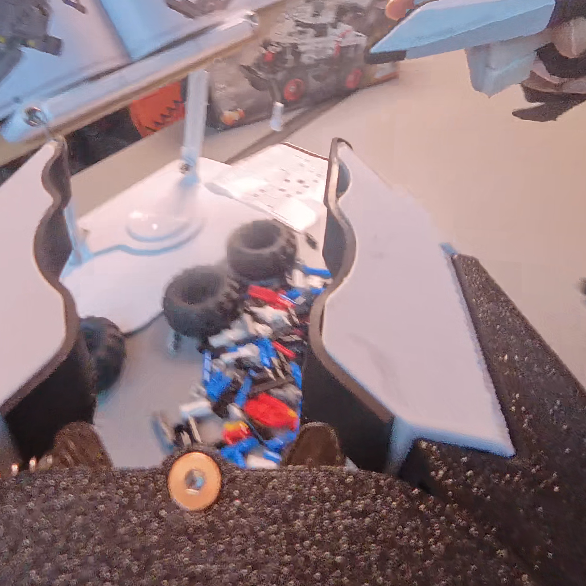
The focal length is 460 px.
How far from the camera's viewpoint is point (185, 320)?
30.7 cm

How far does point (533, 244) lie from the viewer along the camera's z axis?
366 millimetres

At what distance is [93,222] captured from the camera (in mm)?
420

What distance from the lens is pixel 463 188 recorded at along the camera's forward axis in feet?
1.376

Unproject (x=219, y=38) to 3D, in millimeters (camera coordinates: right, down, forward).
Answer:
(-52, -185, 300)

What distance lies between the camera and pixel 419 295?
90 millimetres

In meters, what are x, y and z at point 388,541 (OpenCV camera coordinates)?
(0.009, 0.024, 0.057)

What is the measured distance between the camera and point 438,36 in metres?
0.173

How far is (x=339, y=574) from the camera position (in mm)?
54

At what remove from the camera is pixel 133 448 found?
27.1 centimetres

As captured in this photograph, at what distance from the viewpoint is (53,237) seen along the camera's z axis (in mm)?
90

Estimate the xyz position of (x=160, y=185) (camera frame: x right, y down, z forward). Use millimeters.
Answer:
(-142, -115, 458)
